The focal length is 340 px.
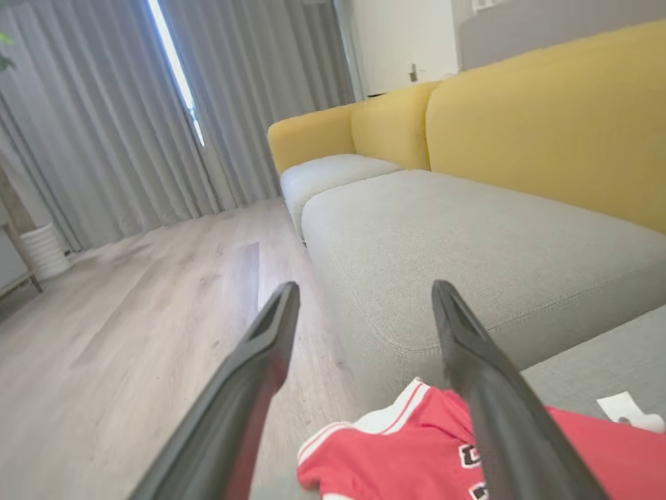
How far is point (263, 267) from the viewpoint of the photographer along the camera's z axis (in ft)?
5.89

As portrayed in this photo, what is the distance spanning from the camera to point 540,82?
0.80 meters

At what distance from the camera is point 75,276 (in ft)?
8.21

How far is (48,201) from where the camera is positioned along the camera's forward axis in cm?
308.7

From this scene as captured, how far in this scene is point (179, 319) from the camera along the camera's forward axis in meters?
1.47

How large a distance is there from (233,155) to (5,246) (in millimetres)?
1793

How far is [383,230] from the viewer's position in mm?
800

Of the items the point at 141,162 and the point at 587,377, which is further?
the point at 141,162

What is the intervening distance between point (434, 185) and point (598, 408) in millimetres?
885

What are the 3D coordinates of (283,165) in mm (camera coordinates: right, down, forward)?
(-368, -634, 2631)

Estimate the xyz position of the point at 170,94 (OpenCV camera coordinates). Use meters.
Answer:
(-1.391, -1.332, 3.061)

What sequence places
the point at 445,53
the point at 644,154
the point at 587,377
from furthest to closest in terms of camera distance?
the point at 445,53 → the point at 644,154 → the point at 587,377

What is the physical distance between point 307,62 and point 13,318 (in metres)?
2.88

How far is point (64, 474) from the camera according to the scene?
83.4 centimetres

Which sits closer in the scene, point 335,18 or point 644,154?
point 644,154

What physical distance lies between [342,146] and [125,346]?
1.89 meters

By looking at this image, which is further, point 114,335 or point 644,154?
point 114,335

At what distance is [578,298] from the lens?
0.45m

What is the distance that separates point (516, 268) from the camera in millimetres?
513

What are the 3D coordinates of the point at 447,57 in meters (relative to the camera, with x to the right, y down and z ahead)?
(0.565, -0.952, 1.659)

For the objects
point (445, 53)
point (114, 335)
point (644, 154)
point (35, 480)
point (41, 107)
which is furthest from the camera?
point (41, 107)

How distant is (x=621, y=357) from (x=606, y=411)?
0.274 feet

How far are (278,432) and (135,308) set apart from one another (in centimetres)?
122.6
